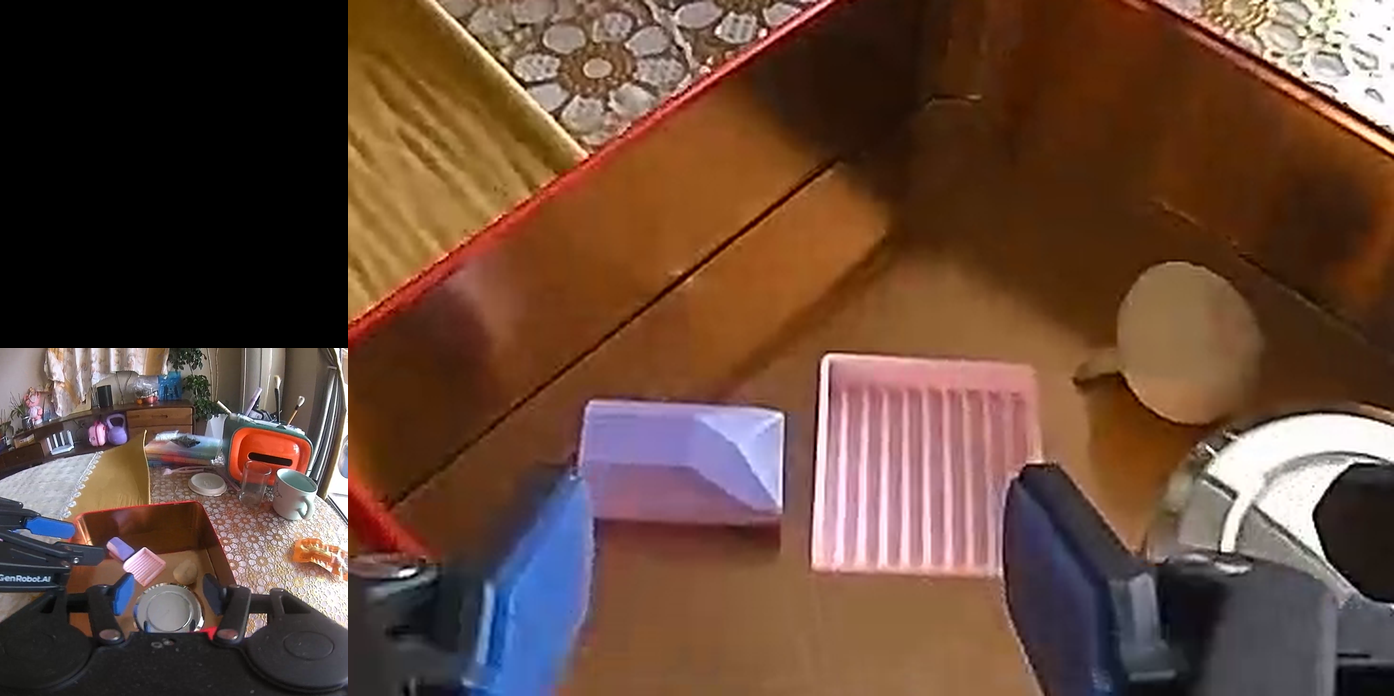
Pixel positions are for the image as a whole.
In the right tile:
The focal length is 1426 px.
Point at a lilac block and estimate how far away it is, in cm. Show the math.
Position in the image: (683, 461)
Edge pixels: (576, 459), (784, 470)
Size in pixels = √((784 − 576)² + (470 − 459)²) = 208 px
True size ≈ 3.8 cm
Depth = focal length × true size ÷ size in pixels = 1426 × 3.8 ÷ 208 = 26.1 cm
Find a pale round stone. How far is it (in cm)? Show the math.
Position in the image: (1186, 342)
Edge pixels: (1117, 314), (1260, 377)
Size in pixels = √((1260 − 1117)² + (377 − 314)²) = 156 px
True size ≈ 3.1 cm
Depth = focal length × true size ÷ size in pixels = 1426 × 3.1 ÷ 156 = 28.3 cm
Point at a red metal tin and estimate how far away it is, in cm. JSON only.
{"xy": [626, 205], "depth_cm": 26.2}
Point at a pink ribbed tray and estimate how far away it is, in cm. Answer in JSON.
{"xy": [923, 461], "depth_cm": 26.2}
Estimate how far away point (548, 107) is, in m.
0.350
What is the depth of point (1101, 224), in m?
0.314
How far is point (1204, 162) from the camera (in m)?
0.297
